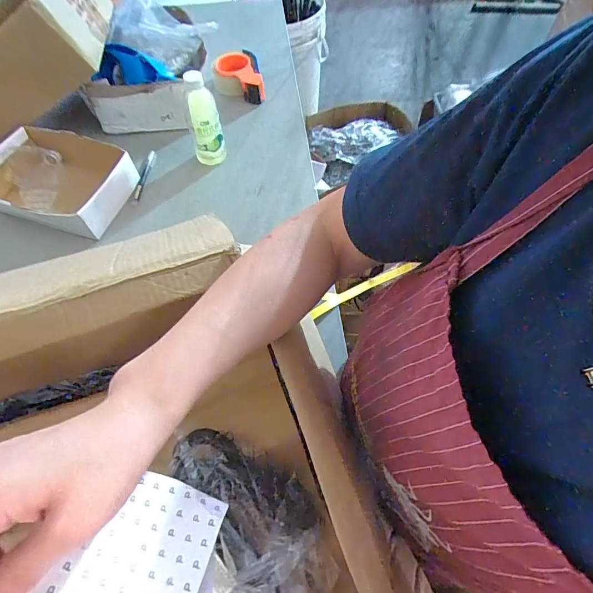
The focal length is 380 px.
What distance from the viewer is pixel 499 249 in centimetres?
22.7

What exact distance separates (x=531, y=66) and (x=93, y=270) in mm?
421

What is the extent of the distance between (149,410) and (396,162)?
258 millimetres

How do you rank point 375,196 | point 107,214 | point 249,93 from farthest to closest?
point 249,93 → point 107,214 → point 375,196

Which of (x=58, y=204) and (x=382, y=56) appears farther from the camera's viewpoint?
(x=382, y=56)

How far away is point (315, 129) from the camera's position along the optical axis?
137.8 cm

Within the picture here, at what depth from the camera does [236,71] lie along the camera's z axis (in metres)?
0.84

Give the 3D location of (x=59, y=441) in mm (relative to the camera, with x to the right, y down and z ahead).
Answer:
(-128, 78, 204)

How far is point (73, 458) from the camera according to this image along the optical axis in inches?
7.84

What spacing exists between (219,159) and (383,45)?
2.08 meters

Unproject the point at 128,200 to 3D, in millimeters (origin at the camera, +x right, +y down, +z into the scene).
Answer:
(-316, -181, 712)

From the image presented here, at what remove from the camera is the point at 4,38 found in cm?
65.6

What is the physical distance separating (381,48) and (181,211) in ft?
6.92

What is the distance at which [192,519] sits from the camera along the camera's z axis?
25.6 centimetres

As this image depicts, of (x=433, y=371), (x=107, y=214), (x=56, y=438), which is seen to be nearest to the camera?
(x=56, y=438)

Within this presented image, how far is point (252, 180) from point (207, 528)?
2.028 feet

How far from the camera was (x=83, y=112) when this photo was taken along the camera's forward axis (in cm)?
77.7

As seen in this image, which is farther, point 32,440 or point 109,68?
point 109,68

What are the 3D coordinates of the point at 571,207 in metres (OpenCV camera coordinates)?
(0.144, -0.047, 0.199)

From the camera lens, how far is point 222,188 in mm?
735

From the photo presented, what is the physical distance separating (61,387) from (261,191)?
0.47 meters

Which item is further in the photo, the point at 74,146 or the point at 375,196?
the point at 74,146

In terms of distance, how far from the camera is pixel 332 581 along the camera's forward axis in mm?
385
